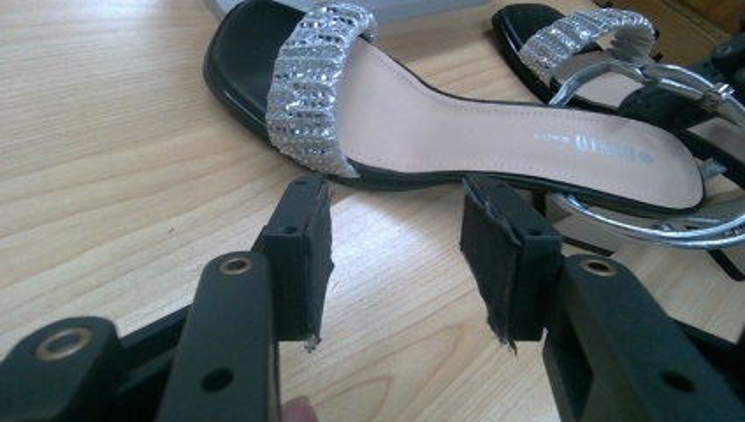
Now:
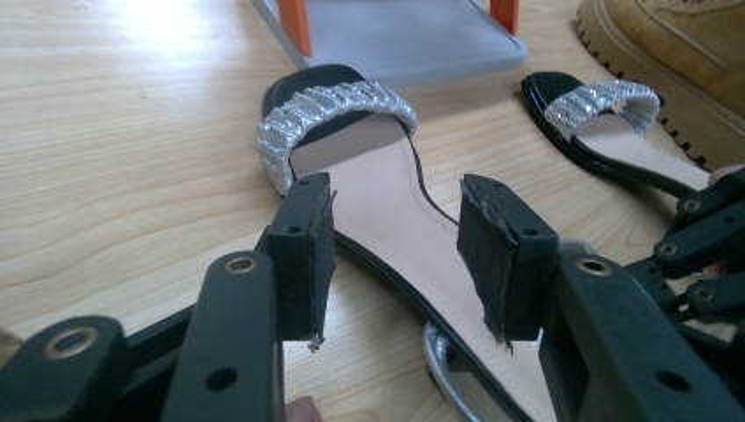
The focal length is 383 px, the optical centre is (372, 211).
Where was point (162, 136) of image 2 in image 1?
[24, 108]
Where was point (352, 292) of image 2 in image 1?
hidden
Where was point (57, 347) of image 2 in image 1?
on the gripper
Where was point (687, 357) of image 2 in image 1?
on the gripper
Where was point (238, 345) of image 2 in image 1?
on the gripper
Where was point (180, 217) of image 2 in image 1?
[46, 212]
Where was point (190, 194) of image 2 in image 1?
[62, 181]
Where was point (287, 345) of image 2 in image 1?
hidden
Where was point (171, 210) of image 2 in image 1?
[33, 204]
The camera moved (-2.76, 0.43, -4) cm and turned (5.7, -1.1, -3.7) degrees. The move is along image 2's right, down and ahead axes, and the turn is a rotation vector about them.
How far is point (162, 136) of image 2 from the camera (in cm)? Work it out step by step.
In image 1: (24, 108)
Lens distortion: small
Without the rotation = (24, 108) rotated by (-5.7, 1.1, 3.7) degrees = (51, 128)
Shift in x = 51 − 162 = -111 px
Pixels from centre = 51 − 372 = -321 px
Depth = (focal length × move right − pixels from centre × move ahead) / shift = (383 × (-2.76) − (-321) × (-4)) / (-111) = (-1057.08 − 1284) / (-111) = -2341.08 / (-111) = 21.1 cm
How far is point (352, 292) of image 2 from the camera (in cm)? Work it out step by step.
In image 1: hidden, so can't triangulate
Depth by eye ≈ 19.0 cm
